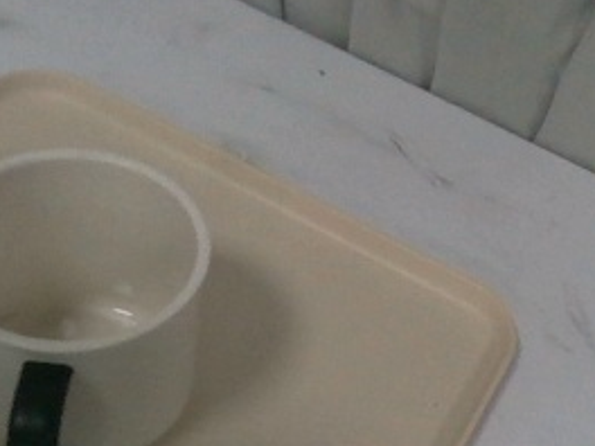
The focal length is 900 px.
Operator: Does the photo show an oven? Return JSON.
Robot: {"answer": false}
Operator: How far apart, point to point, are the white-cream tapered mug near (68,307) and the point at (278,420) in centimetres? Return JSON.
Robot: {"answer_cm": 10.8}
